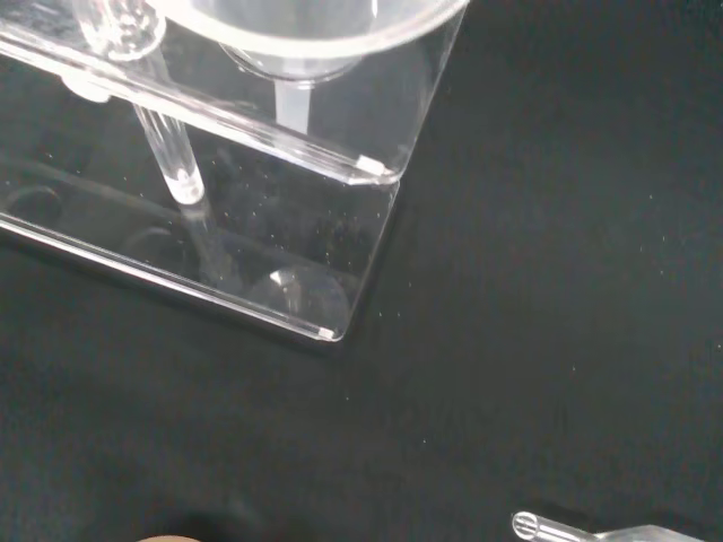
* **the spot at x=50, y=251 distance from viewpoint (m):** 0.334
* **true distance the spot at x=112, y=390 to the spot at x=465, y=385 (m):** 0.165
* **the spot at x=624, y=402 camera range (m):** 0.338
* **the spot at x=441, y=328 distance from viewpoint (m):** 0.340
* **measured depth of the spot at x=528, y=357 (m):** 0.340
* **distance camera to the spot at x=465, y=385 (m):** 0.333
* **depth at the spot at x=112, y=390 (m):** 0.318
* **the spot at x=634, y=472 observed depth (m):** 0.329
